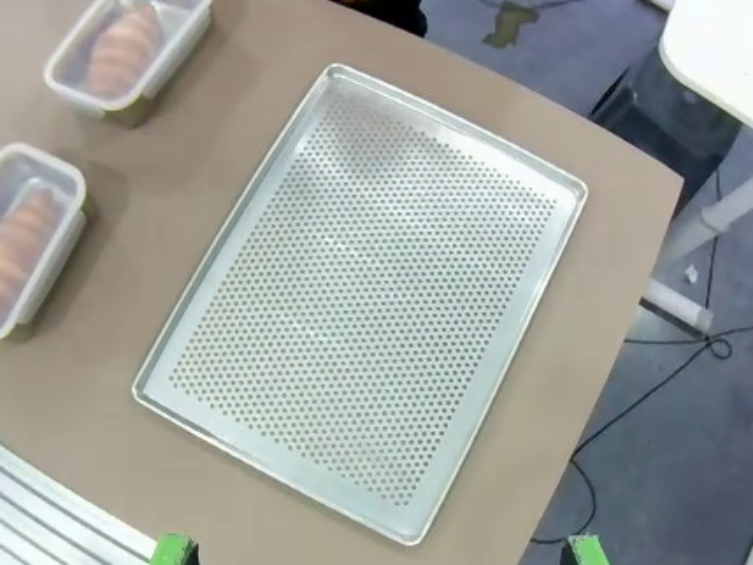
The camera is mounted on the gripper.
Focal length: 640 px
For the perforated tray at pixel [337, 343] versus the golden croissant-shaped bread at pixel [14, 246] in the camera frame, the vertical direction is down.
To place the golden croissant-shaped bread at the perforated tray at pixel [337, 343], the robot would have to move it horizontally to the right in the image.
